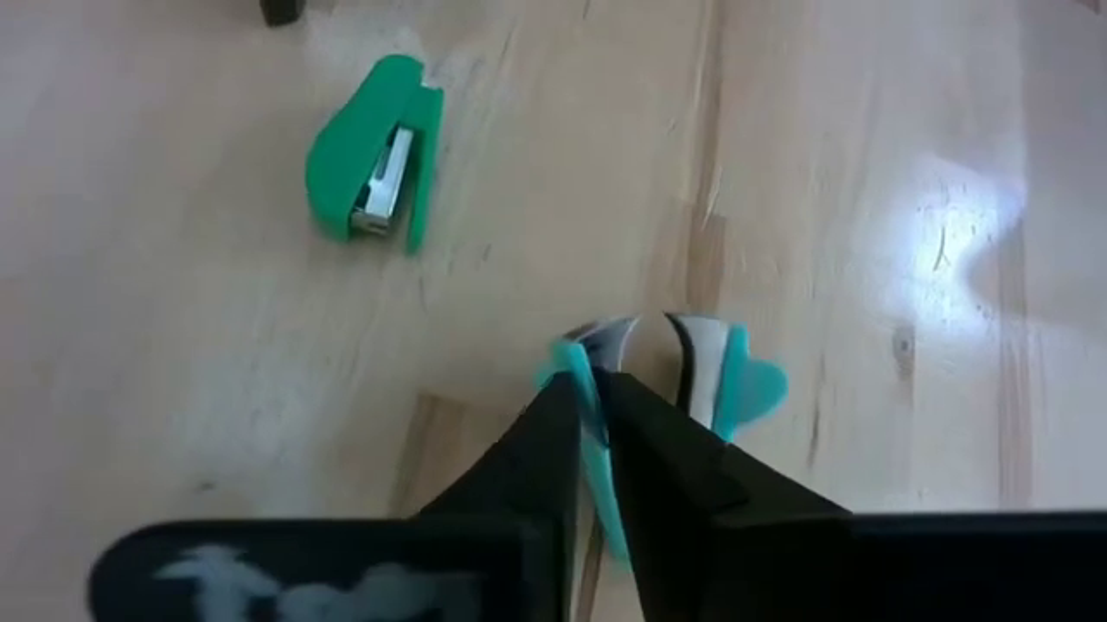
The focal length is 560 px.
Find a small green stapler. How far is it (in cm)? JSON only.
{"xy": [376, 158], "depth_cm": 11.2}
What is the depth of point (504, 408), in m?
0.12
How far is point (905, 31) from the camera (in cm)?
19.2
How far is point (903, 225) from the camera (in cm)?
17.2
